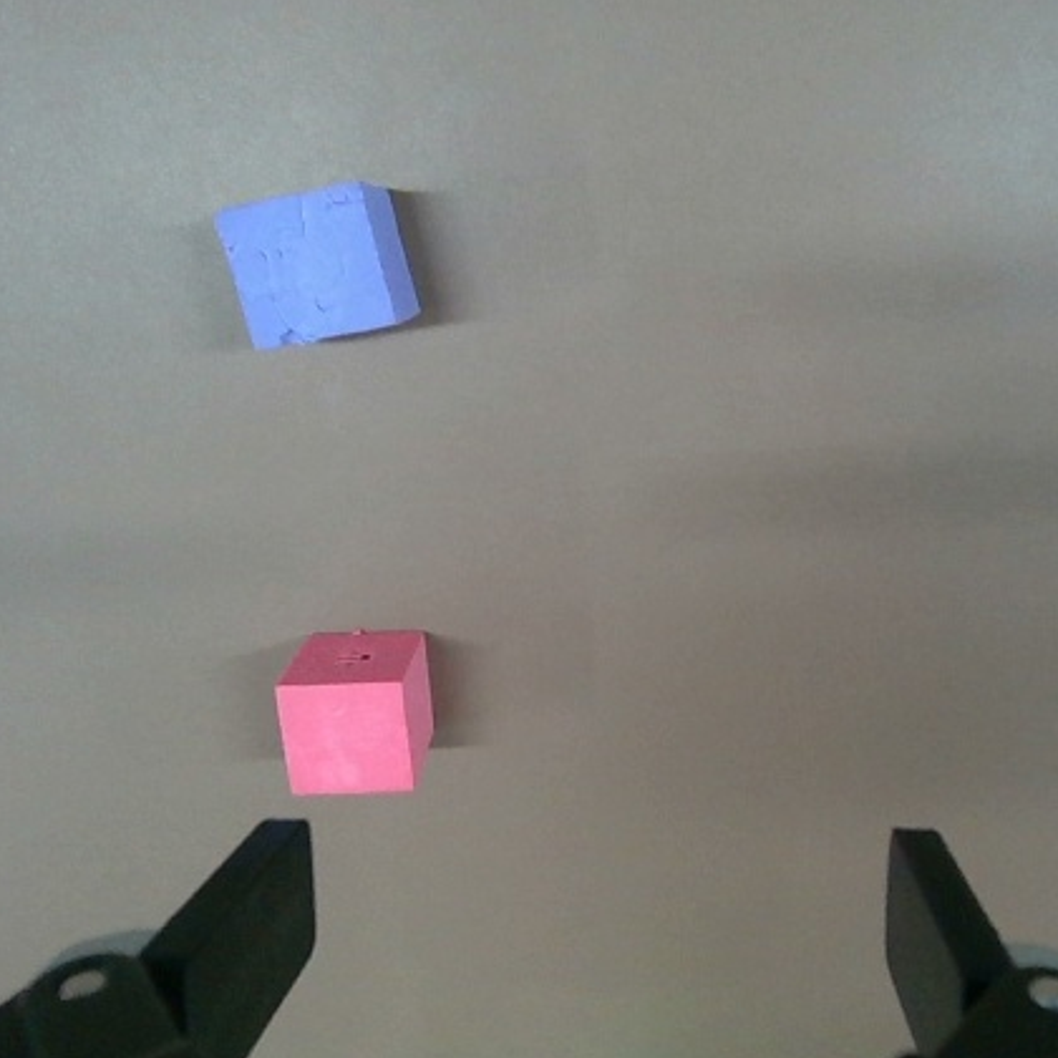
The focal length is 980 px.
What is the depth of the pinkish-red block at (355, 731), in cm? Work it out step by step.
Physical span ~ 7.9 cm
Opposite edges: (352, 633), (357, 792)
Span in the image = sqrt((357 - 352)**2 + (792 - 633)**2) = 159 px
Distance from the camera = focal length * physical span / span in the image = 980 * 7.9 / 159 = 48.7 cm
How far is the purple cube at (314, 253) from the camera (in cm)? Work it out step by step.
Physical span ~ 5.8 cm
Opposite edges: (302, 194), (333, 337)
Span in the image = sqrt((333 - 302)**2 + (337 - 194)**2) = 146 px
Distance from the camera = focal length * physical span / span in the image = 980 * 5.8 / 146 = 38.9 cm
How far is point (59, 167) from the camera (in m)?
0.441
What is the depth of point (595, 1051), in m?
0.604
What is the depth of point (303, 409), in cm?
47.9
